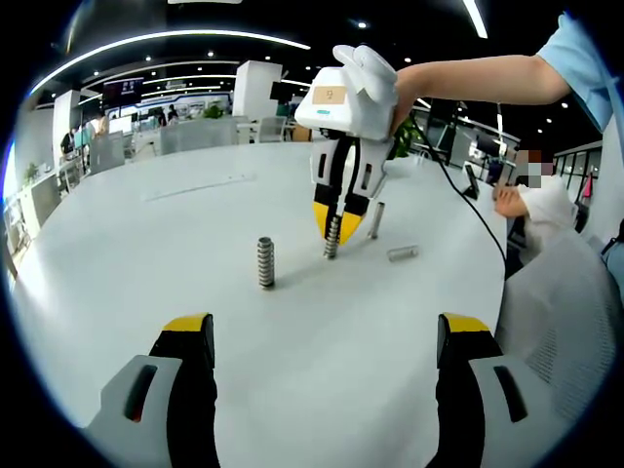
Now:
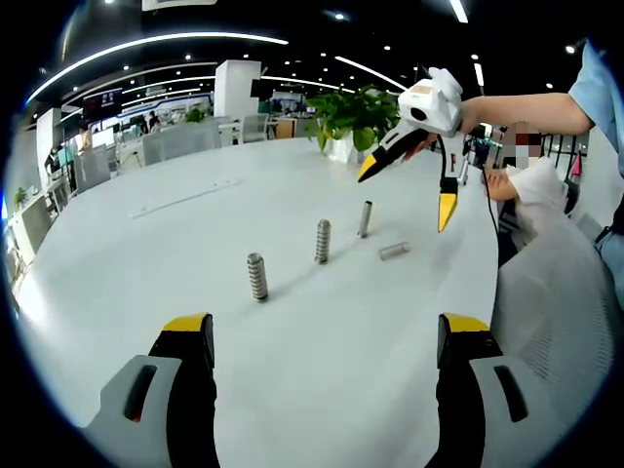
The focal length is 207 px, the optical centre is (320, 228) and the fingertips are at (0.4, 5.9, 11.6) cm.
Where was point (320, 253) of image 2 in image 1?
[329, 248]
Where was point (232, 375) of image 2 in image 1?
[231, 362]
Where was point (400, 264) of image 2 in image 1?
[407, 267]
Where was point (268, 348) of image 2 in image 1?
[270, 336]
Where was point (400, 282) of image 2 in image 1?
[406, 283]
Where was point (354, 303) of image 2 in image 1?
[360, 300]
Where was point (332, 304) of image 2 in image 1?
[338, 299]
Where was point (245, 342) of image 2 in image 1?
[247, 328]
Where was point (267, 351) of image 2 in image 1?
[269, 339]
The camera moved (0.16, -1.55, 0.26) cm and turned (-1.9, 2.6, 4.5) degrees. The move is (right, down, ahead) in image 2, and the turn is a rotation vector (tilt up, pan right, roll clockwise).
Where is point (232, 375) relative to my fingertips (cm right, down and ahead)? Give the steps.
In image 1: (231, 362)
Lens distortion: too large to triangulate
Estimated depth ~ 13.0 cm
Right of the camera ~ -7.5 cm
Down from the camera ~ 12.5 cm
From the fingertips = (right, down, depth) - fingertips = (-7.5, 12.5, 13.0) - (0.4, 5.9, 11.6) = (-7.9, 6.6, 1.4) cm
Between the fingers? no
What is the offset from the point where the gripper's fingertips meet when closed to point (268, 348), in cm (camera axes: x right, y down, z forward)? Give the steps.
In image 1: (270, 336)
Lens distortion: too large to triangulate
Estimated depth ~ 15.9 cm
Right of the camera ~ -4.7 cm
Down from the camera ~ 10.9 cm
From the fingertips = (right, down, depth) - fingertips = (-4.7, 10.9, 15.9) - (0.4, 5.9, 11.6) = (-5.1, 5.0, 4.3) cm
Between the fingers? no
